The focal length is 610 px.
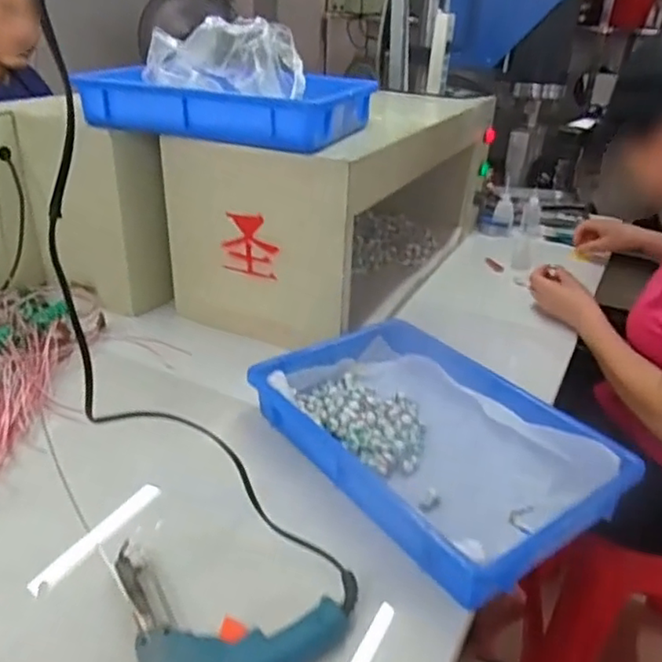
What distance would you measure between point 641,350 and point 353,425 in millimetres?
432

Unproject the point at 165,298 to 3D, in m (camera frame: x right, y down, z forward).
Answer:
(-0.257, -0.051, 0.955)

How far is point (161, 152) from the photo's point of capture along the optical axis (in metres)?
0.837

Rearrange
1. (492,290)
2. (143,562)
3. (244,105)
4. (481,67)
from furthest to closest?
(481,67) → (492,290) → (244,105) → (143,562)

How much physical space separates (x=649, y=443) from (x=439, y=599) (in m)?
0.563

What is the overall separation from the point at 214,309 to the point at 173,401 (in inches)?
9.91

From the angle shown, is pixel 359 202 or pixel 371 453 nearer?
pixel 371 453

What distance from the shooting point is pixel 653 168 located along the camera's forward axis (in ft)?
2.696

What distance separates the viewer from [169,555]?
545 millimetres

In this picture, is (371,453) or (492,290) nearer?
(371,453)

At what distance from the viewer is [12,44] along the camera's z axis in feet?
4.170

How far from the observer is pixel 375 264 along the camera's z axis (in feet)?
3.619

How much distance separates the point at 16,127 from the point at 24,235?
15.9 cm

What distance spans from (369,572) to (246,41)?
0.712 meters

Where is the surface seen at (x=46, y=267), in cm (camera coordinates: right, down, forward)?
(-46.6, -10.4, 100.9)

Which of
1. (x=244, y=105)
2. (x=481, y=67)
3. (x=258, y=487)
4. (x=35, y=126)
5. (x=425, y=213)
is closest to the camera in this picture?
(x=258, y=487)

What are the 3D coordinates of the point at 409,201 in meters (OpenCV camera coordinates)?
(0.165, -0.271, 1.284)

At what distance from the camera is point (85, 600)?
0.490m

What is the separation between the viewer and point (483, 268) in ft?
3.743

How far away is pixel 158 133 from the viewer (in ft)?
2.708

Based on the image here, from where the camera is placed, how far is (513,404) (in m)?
0.710

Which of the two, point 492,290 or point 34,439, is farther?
point 492,290
